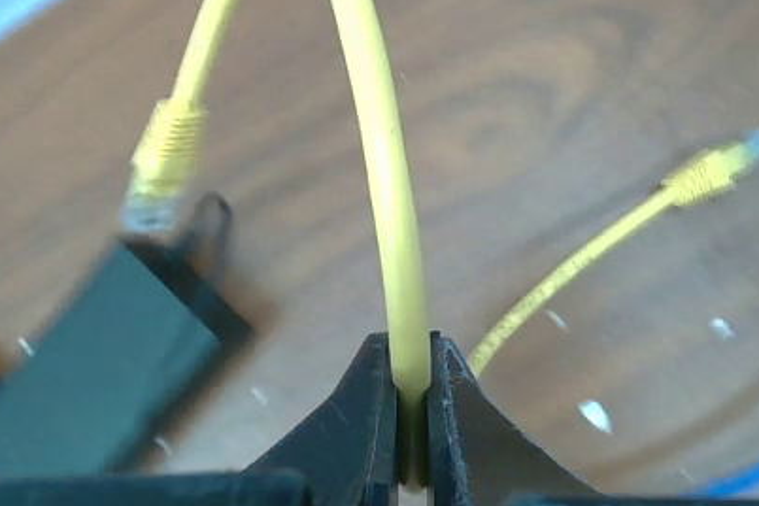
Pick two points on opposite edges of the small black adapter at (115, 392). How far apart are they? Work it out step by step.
Actual size ≈ 5.7 cm
Edge pixels: (47, 329), (156, 430)
Size in pixels = sqrt((156 - 47)^2 + (430 - 329)^2) = 149 px
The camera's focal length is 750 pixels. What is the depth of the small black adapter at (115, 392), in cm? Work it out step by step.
Depth = focal length * actual size / size in pixels = 750 * 5.7 / 149 = 28.7 cm
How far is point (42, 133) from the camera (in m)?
0.327
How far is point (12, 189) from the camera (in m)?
0.328
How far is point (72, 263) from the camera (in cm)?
32.2
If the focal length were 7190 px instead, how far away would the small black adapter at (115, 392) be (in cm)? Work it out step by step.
Depth = focal length * actual size / size in pixels = 7190 * 5.7 / 149 = 275.1 cm
